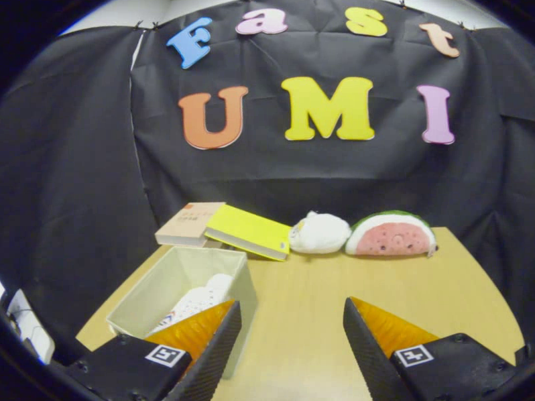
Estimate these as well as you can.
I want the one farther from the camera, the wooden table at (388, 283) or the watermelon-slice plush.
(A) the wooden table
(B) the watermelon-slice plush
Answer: B
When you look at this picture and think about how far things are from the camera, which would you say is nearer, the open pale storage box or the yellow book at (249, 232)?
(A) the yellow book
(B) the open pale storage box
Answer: B
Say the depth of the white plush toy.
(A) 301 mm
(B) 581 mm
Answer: B
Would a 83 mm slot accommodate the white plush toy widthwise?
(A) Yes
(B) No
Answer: B
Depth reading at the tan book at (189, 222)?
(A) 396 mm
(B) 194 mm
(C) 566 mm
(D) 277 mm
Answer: C
